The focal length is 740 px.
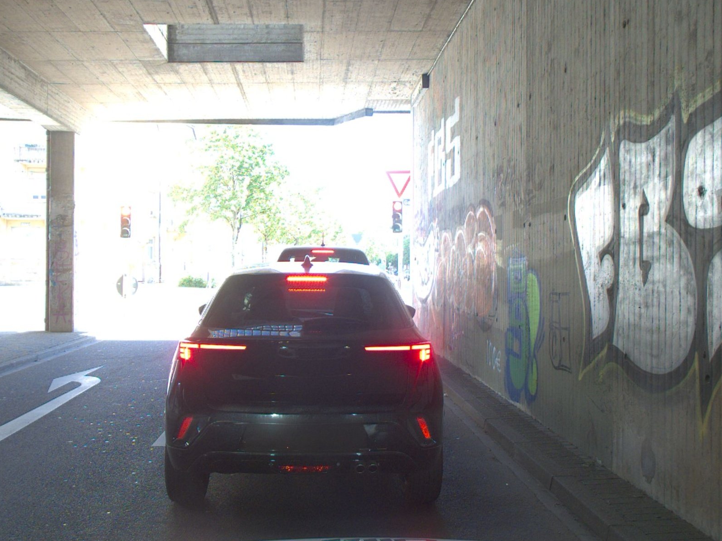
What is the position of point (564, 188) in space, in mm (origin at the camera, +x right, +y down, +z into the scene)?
(1780, -684, 6497)

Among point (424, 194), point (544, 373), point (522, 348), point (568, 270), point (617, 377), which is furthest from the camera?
point (424, 194)

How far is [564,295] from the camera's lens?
21.4ft

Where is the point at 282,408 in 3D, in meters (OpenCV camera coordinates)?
(-0.45, 0.75, 4.17)

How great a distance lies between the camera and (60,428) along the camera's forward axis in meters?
6.78

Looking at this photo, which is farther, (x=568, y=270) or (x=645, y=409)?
(x=568, y=270)

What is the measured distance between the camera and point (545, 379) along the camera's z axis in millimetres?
7114

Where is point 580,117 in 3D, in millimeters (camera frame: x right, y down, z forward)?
(1819, -1213, 6156)

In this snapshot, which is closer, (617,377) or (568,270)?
(617,377)

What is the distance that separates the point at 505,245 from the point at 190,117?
1068 centimetres

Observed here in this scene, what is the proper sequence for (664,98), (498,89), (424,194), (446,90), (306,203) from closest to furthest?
(664,98) → (498,89) → (446,90) → (424,194) → (306,203)

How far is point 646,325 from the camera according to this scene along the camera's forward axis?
494 centimetres

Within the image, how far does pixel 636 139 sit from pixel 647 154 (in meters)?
0.22

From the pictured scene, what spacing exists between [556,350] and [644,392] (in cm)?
175

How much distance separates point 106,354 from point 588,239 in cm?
912

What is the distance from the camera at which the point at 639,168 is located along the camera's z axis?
5.06 metres

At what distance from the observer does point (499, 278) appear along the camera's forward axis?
8758 millimetres

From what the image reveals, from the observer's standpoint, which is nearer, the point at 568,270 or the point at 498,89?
the point at 568,270

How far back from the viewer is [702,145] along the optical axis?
427cm

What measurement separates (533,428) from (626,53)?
3.22 m

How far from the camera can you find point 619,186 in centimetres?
544

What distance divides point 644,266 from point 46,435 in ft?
16.8

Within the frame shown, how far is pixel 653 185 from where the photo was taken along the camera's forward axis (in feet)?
15.9
